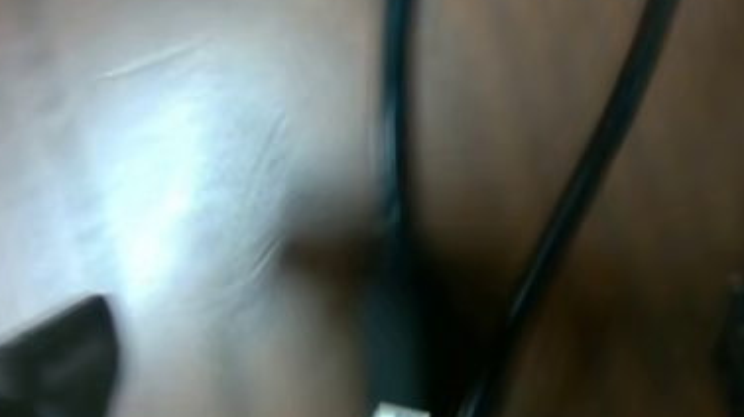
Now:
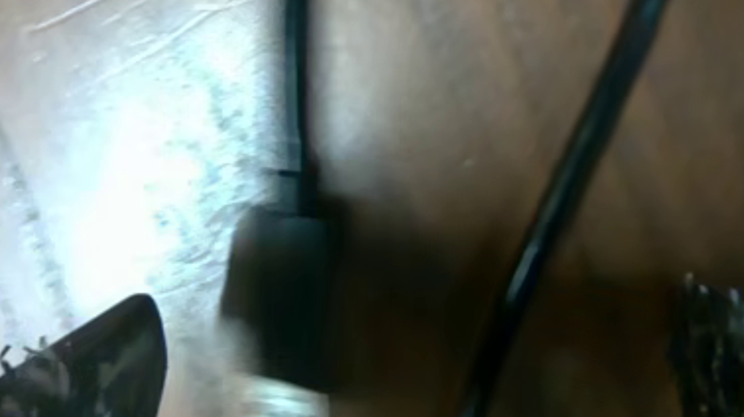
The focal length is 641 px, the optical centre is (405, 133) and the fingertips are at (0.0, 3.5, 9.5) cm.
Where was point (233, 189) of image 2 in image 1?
[272, 223]
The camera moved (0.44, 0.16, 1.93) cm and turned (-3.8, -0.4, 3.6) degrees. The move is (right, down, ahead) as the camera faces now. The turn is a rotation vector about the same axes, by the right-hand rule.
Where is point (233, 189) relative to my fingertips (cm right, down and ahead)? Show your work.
In image 1: (272, 223)
Lens distortion: small
With the camera's turn undone = (272, 223) rotated by (3.8, 0.4, -3.6) degrees = (282, 188)
Parallax in x = 282 - 233 = 49 px
Pixels from centre = 282 - 405 = -123 px
Depth = (focal length × move right - pixels from centre × move ahead) / parallax = (641 × 0.44 - (-123) × 1.93) / 49 = (282.04 - (-237.39)) / 49 = 519.43 / 49 = 10.6 cm
Right of the camera = (x - centre x) × depth / focal length = (233 - 405) × 10.6 / 641 = -2.8 cm
Down from the camera = (y - centre y) × depth / focal length = (189 - 133) × 10.6 / 641 = 0.9 cm
Offset = (right, down, depth) - fingertips = (-2.8, 0.9, 10.6) - (0.0, 3.5, 9.5) = (-2.8, -2.6, 1.1) cm
Is that point where the fingertips would close? no
